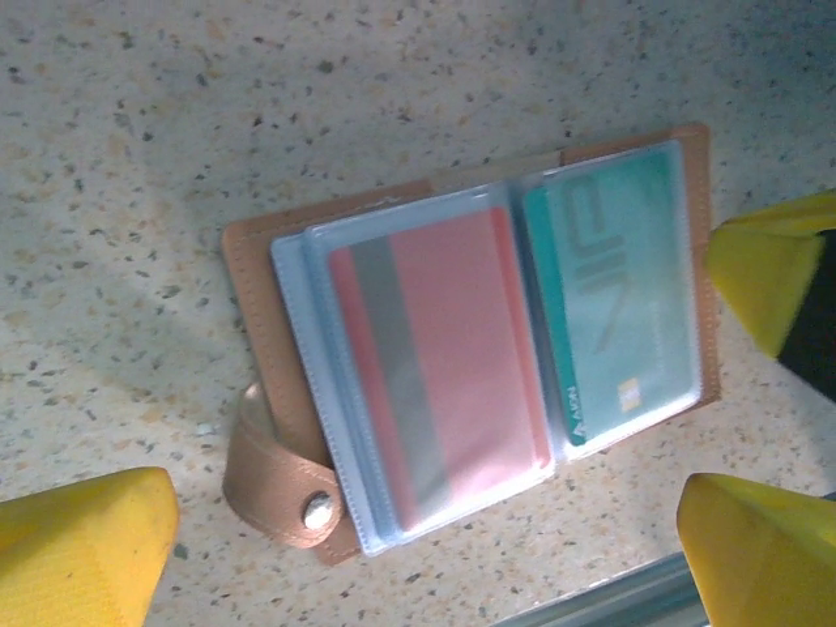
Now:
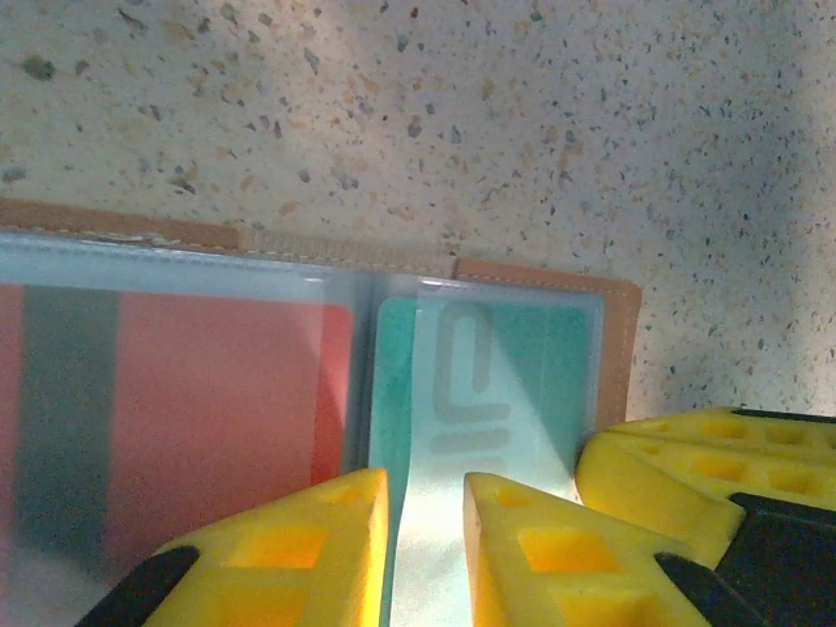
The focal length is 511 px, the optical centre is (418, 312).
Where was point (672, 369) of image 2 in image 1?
[748, 193]
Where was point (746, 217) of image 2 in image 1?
[809, 54]
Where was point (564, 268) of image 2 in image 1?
[650, 128]
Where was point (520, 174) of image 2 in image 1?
[609, 63]
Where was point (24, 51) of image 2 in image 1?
[317, 59]
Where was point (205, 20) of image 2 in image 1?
[400, 10]
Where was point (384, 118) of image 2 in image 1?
[512, 46]
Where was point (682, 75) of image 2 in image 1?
out of view
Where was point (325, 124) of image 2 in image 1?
[477, 60]
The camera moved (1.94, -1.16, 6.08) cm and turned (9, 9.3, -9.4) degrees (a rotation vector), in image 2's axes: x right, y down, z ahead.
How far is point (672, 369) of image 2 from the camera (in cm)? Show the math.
In image 1: (748, 193)
Lens distortion: small
With the camera's turn undone = (748, 193) rotated by (-9, -9.3, 9.4) degrees = (644, 325)
Shift in y = 325 - 369 = -44 px
Pixels from centre = 325 - 312 = 13 px
Depth = (focal length * move down - pixels from centre * move ahead) / shift = (511 * (-1.16) - 13 * 6.08) / (-44) = (-592.76 - 79.04) / (-44) = -671.8 / (-44) = 15.3 cm
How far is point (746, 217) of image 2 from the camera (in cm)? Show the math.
In image 1: (809, 54)
Lens distortion: small
With the camera's turn undone = (809, 54) rotated by (-9, -9.3, 9.4) degrees = (700, 218)
Shift in x = 700 - 746 = -46 px
Pixels from centre = 700 - 418 = 282 px
Depth = (focal length * move right - pixels from centre * move ahead) / shift = (511 * 1.94 - 282 * 6.08) / (-46) = (991.34 - 1714.56) / (-46) = -723.22 / (-46) = 15.7 cm
